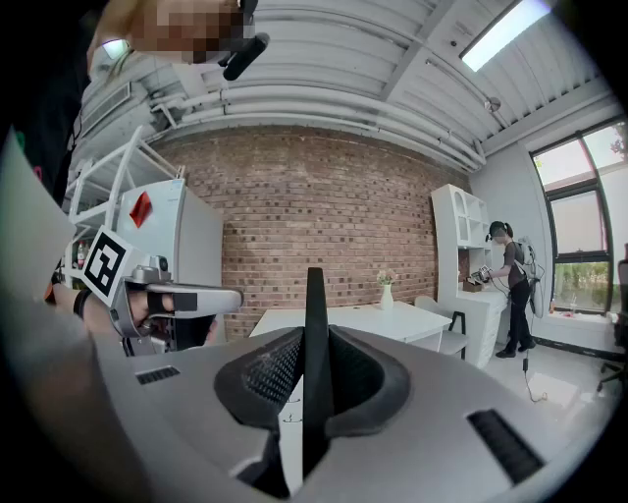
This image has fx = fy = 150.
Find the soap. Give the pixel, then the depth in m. not in this picture
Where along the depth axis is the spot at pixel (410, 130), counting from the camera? about 1.23 m
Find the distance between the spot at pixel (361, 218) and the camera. about 1.37 m
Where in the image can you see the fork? not visible
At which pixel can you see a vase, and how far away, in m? (386, 296), 1.12 m
